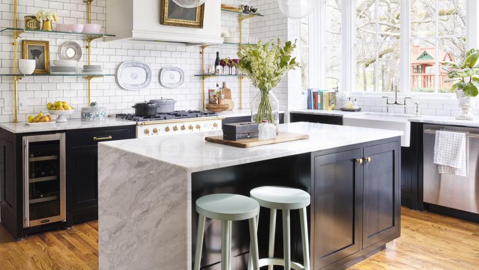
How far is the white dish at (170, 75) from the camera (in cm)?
571.1
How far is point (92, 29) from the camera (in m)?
4.72
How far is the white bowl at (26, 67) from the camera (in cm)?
436.7
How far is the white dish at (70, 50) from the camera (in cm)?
488.7
